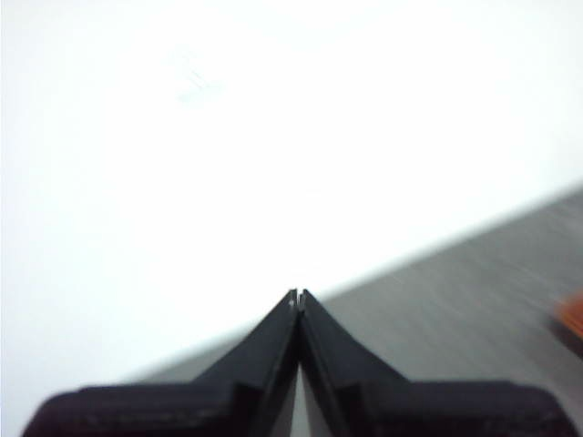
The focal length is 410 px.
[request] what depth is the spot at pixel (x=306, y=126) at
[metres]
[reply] It's roughly 0.775 metres from the lens.
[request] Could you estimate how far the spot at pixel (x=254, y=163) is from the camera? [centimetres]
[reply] I'd say 77.6 centimetres.
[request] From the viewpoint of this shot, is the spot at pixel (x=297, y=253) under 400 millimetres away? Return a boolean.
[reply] False
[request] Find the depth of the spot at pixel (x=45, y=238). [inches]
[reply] I'd say 28.8 inches.
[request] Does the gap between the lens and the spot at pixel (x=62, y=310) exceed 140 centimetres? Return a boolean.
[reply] False
